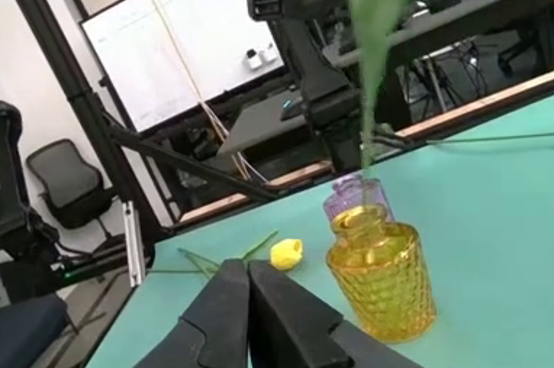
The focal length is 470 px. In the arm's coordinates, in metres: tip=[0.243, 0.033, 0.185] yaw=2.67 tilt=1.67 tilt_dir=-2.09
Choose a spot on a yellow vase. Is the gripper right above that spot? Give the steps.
Yellow vase: at (376, 261)
Spot straight below the gripper: below the image
Gap right in the image ≈ 0.071 m
Gap up in the image ≈ 0.234 m
Image right, in the arm's axes = (cos(yaw), sin(yaw)) = (cos(2.67), sin(2.67)) = (-0.891, 0.454)
Image up, in the arm's axes = (-sin(yaw), cos(yaw)) = (-0.454, -0.891)
Move = gap right × image right + gap up × image up = 0.071 × (-0.891, 0.454) + 0.234 × (-0.454, -0.891) = (-0.169, -0.176) m
Target = tip + move = (0.243, 0.033) + (-0.169, -0.176) = (0.074, -0.143) m
Length of the move = √((-0.169)² + (-0.176)²) = 0.244 m
Lined up (within 0.02 m)? 0.244 ≥ 0.02, so no
